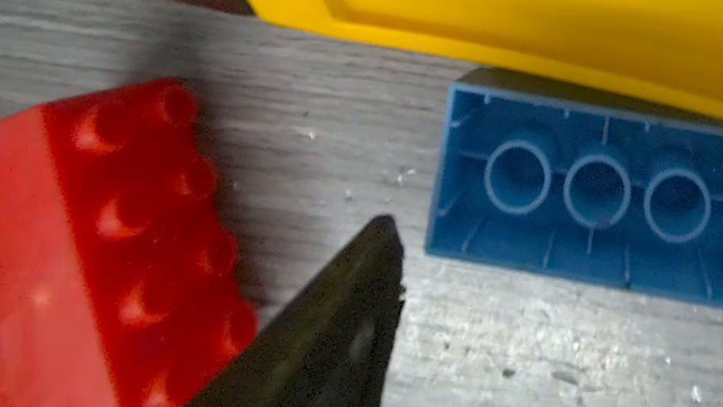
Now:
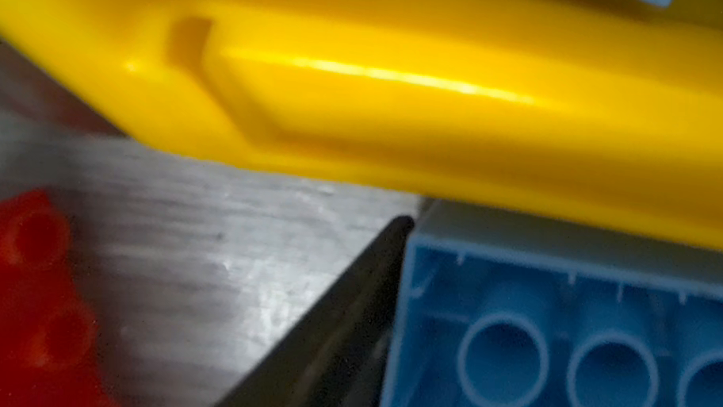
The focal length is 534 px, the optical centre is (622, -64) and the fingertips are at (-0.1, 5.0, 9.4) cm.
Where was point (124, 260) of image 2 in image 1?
[235, 132]
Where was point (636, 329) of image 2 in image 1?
[614, 154]
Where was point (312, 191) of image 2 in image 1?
[375, 79]
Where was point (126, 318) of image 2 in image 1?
[237, 175]
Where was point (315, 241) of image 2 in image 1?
[378, 118]
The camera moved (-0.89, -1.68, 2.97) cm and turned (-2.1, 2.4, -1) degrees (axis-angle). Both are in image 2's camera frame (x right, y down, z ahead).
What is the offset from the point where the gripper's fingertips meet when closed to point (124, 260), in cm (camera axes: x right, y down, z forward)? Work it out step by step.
Same point in image 1: (235, 132)
Lens distortion: small
Corrected for the turn = (235, 132) rotated by (2.1, -2.4, 1) degrees = (202, 109)
Disparity in y = 109 − 260 = -151 px
Pixels from centre = 109 − (-64) = 173 px
Depth = (focal length × move down − pixels from centre × move ahead) / disparity = (534 × (-1.68) − 173 × 2.97) / (-151) = (-897.12 − 513.81) / (-151) = -1410.93 / (-151) = 9.3 cm
Right of the camera ≈ -8.7 cm
Down from the camera ≈ 5.3 cm
From the fingertips = (right, down, depth) − fingertips = (-8.7, 5.3, 9.3) − (-0.1, 5.0, 9.4) = (-8.6, 0.3, -0.1) cm
Between the fingers? no
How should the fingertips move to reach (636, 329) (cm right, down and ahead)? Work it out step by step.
Same point in image 1: (614, 154)
Lens distortion: small
Corrected for the turn = (614, 154) rotated by (2.1, -2.4, 1) degrees = (588, 131)
Disparity in y = 131 − 329 = -198 px
Pixels from centre = 131 − (-64) = 195 px
Depth = (focal length × move down − pixels from centre × move ahead) / disparity = (534 × (-1.68) − 195 × 2.97) / (-198) = (-897.12 − 579.15) / (-198) = -1476.27 / (-198) = 7.5 cm
Right of the camera ≈ 0.2 cm
Down from the camera ≈ 5.2 cm
From the fingertips = (right, down, depth) − fingertips = (0.2, 5.2, 7.5) − (-0.1, 5.0, 9.4) = (0.3, 0.2, -1.9) cm
Between the fingers? yes
